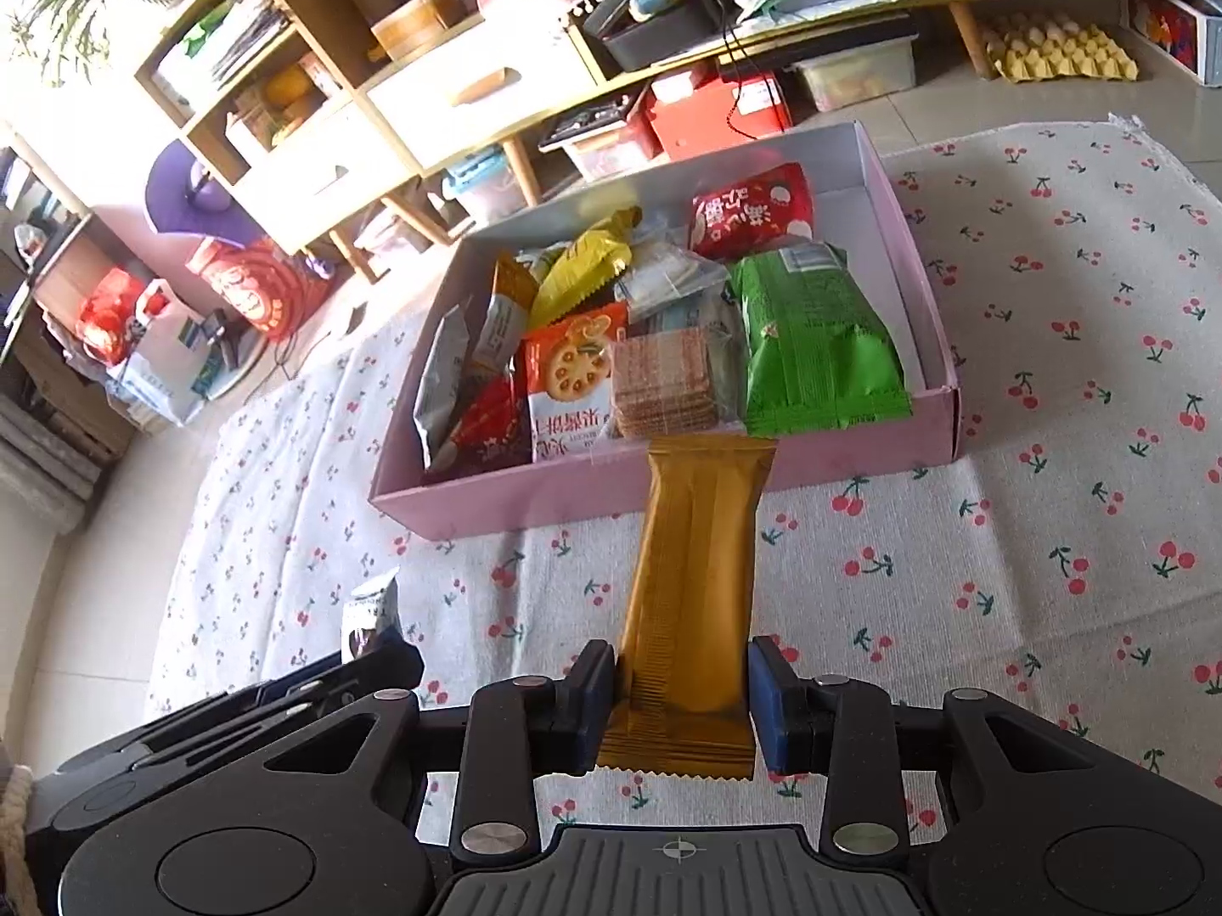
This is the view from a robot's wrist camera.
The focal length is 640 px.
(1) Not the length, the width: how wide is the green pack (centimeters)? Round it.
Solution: Approximately 5 centimeters.
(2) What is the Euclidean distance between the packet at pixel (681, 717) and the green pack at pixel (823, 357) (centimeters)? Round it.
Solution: The distance is about 13 centimeters.
